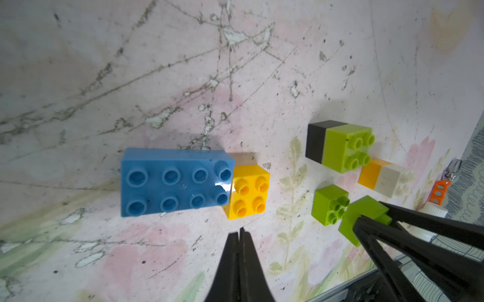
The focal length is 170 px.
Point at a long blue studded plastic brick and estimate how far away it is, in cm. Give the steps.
Pixel: (170, 180)
Opposite edges: (121, 182), (231, 182)
Span in pixels = 231 - 121 = 110 px
Physical span ≈ 6.1 cm
Depth = focal length * physical span / span in pixels = 170 * 6.1 / 110 = 9.4 cm
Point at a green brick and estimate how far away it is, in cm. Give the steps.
Pixel: (331, 200)
Opposite edges: (321, 222), (337, 186)
Span in pixels = sqrt((337 - 321)^2 + (222 - 186)^2) = 39 px
Physical span ≈ 4.3 cm
Depth = focal length * physical span / span in pixels = 170 * 4.3 / 39 = 18.7 cm
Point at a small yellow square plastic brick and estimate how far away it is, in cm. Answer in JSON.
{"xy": [251, 176], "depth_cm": 12.0}
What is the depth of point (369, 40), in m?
0.164
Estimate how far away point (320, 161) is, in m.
0.152
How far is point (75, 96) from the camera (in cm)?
8.4
